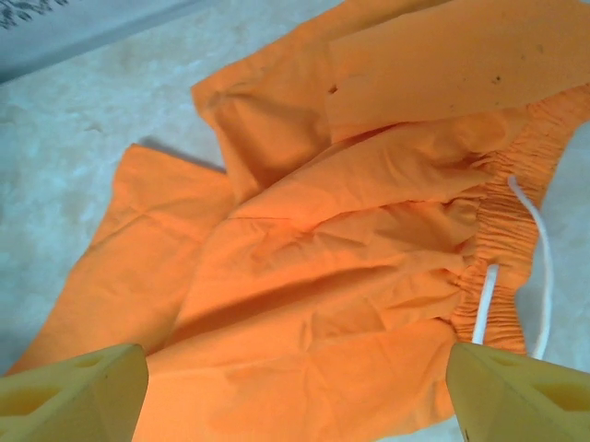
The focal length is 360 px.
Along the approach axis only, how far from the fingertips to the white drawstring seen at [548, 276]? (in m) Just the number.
0.143
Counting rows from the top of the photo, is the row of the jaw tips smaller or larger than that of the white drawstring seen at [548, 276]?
larger
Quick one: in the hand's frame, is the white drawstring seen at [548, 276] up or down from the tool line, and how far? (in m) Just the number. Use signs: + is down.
0.071
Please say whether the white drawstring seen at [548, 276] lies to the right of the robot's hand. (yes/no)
yes
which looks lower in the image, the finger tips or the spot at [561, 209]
the finger tips
